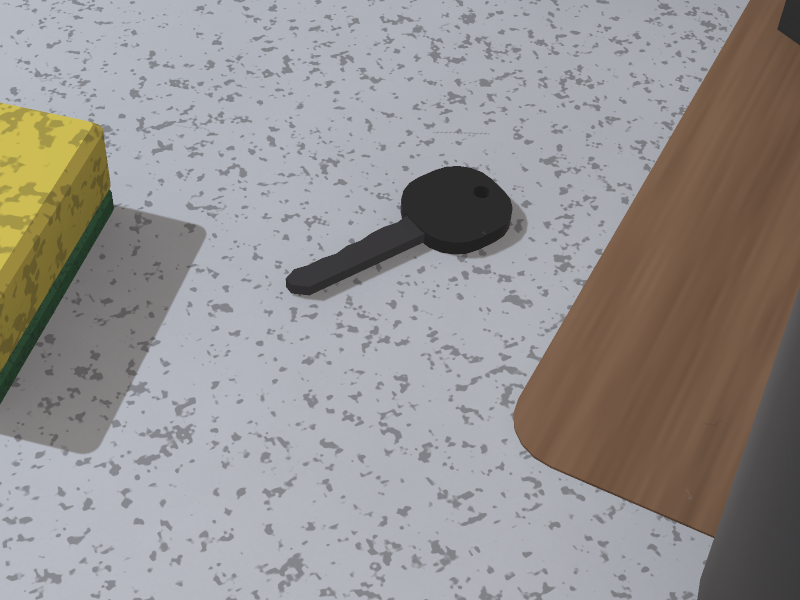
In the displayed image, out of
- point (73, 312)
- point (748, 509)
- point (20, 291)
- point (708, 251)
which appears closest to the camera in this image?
point (748, 509)

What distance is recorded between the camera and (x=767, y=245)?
1.039 feet

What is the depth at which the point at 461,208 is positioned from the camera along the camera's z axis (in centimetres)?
31.5

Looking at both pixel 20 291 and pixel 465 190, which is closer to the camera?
pixel 20 291

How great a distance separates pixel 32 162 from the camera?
287mm

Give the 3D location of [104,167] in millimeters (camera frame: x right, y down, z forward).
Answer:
(-64, -29, 302)

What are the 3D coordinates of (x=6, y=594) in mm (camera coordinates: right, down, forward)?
(-70, 52, 248)

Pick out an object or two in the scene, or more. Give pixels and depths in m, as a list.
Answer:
- key (428, 218): 0.313 m

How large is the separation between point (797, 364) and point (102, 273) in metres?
0.166

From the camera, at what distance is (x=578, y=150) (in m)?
0.337

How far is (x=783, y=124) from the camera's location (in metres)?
0.346

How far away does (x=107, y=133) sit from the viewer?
0.332m

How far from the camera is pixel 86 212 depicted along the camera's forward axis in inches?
11.71

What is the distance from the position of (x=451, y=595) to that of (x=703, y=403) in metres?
0.070

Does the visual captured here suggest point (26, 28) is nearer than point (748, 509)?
No

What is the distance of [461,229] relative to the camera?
31.1 cm

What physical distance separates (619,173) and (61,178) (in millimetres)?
131
